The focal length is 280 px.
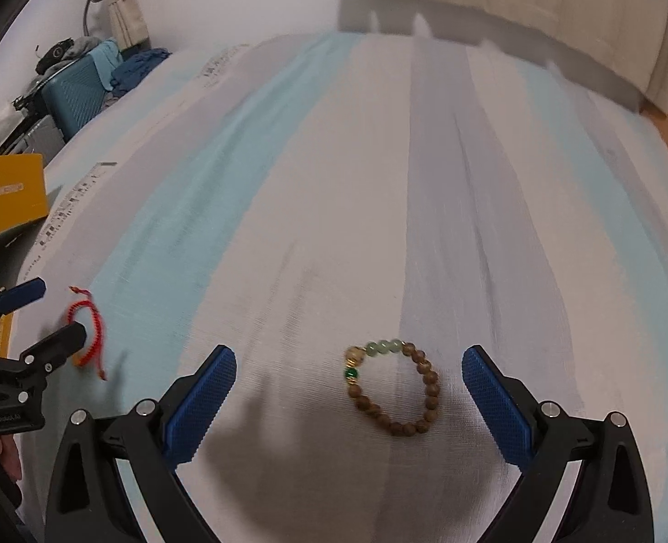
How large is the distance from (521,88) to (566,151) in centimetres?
25.0

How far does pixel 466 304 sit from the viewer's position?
0.18 metres

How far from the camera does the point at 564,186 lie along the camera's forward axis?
0.27 meters

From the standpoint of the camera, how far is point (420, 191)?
0.838 feet

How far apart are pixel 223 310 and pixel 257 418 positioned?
0.08 metres

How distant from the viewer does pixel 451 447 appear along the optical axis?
0.13 m

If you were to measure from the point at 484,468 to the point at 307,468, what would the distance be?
0.337 ft

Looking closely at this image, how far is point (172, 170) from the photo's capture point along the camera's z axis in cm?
30.3

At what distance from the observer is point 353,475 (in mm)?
124

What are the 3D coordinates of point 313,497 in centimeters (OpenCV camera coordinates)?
(-1.4, 12.4, 11.7)

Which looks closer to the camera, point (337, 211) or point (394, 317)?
point (394, 317)

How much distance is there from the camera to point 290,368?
0.535ft

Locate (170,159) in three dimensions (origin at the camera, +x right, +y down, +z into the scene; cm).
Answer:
(-22.9, -15.3, 32.0)

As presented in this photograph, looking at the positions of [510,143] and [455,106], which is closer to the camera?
[510,143]

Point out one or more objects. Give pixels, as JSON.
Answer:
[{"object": "brown wooden bead bracelet", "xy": [392, 387]}, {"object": "teal suitcase", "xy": [75, 93]}]

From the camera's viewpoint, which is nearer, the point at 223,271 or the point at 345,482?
the point at 345,482

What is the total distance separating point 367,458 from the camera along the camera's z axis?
0.424 feet

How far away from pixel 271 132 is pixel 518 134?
37.6 centimetres
